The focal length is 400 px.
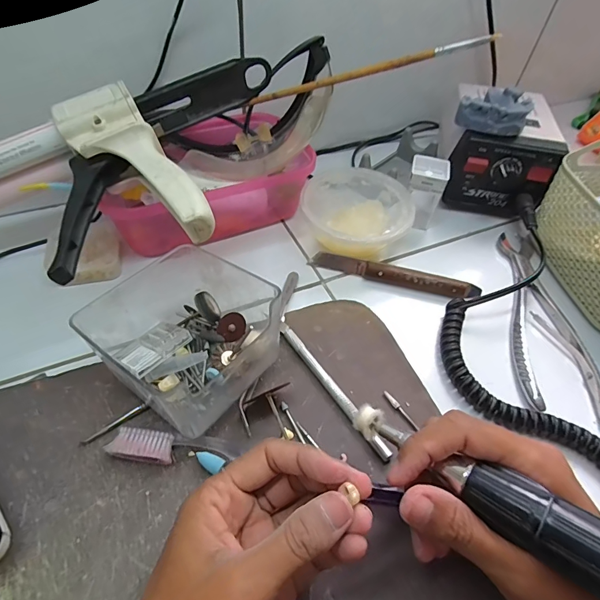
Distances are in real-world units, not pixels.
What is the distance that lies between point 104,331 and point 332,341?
6.41 inches

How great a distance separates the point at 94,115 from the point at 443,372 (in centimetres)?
31.9

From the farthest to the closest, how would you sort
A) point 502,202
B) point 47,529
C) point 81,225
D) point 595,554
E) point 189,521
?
point 502,202, point 81,225, point 47,529, point 189,521, point 595,554

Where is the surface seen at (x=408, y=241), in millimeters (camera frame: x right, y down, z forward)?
(109, -59, 401)

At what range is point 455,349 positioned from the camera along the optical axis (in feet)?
1.001

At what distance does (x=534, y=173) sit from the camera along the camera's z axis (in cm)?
38.4

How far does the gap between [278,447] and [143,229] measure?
23.7 cm

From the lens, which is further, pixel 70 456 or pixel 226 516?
pixel 70 456

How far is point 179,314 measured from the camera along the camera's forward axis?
0.302 metres

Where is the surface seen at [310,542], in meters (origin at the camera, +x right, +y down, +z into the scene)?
(0.005, 0.104, 0.170)

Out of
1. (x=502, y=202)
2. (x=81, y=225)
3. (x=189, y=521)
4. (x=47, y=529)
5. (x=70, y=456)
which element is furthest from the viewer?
(x=502, y=202)

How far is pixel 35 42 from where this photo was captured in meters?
0.614

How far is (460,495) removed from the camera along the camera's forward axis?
18.8cm

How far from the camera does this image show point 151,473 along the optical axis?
0.243 m

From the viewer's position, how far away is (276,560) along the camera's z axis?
164 millimetres

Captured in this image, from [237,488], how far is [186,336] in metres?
0.117

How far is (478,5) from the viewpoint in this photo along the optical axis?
0.430 m

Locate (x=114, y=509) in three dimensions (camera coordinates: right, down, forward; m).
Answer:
(-0.107, 0.121, 0.230)

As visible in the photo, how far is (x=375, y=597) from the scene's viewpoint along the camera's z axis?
0.213 meters

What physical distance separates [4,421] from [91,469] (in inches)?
2.69

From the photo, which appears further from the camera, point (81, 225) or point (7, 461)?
point (81, 225)

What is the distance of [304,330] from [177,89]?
0.712 feet

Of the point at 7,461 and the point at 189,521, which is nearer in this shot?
the point at 189,521
